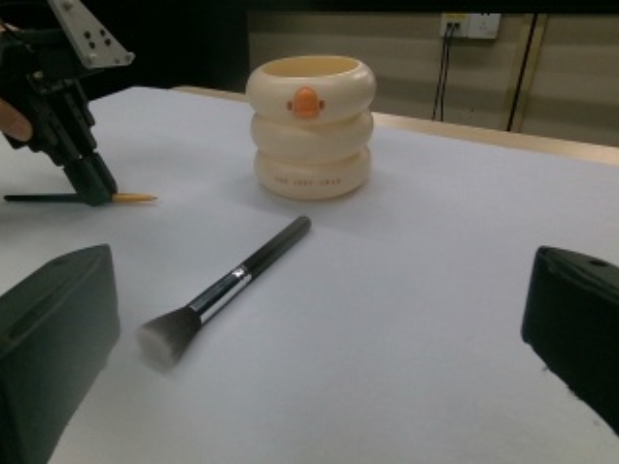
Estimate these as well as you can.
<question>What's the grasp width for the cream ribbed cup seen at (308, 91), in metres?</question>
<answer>The cream ribbed cup seen at (308, 91) has a width of 0.095 metres.</answer>
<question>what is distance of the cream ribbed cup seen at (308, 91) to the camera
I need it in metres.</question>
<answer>Measured from the camera, the cream ribbed cup seen at (308, 91) is 0.295 metres away.</answer>
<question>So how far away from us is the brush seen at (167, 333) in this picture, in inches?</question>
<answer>The brush seen at (167, 333) sits 8.5 inches from the camera.</answer>
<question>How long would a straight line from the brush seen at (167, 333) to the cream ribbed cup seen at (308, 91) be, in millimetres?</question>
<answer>The distance from the brush seen at (167, 333) to the cream ribbed cup seen at (308, 91) is 187 millimetres.</answer>
